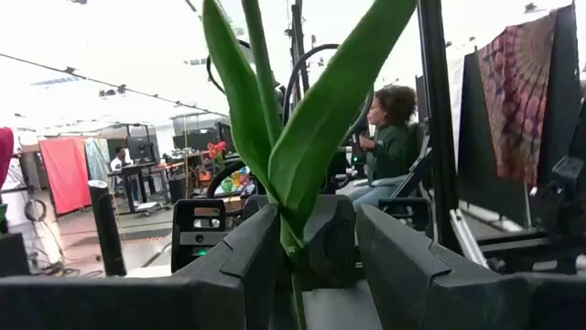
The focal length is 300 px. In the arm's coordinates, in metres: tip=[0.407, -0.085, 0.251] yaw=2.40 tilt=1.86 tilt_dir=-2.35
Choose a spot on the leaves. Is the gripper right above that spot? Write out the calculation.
Leaves: pixel (295, 137)
Where the gripper would land: (322, 219)
Gap right in the picture ≈ -0.006 m
Gap up in the picture ≈ -0.007 m (as if seen from straight overhead; perspective puts the point's pixel above the landing spot)
Picture right, in the arm's axes = (cos(yaw), sin(yaw)) = (cos(2.40), sin(2.40)) = (-0.737, 0.675)
Picture up, in the arm's axes = (-sin(yaw), cos(yaw)) = (-0.675, -0.737)
Move = gap right × picture right + gap up × picture up = -0.006 × (-0.737, 0.675) + (-0.007) × (-0.675, -0.737) = (0.009, 0.001) m
New position = tip + move = (0.407, -0.085) + (0.009, 0.001) = (0.416, -0.084) m
Distance to move = √(0.009² + 0.001²) = 0.009 m
Lined up (within 0.02 m)? 0.009 < 0.02, so yes
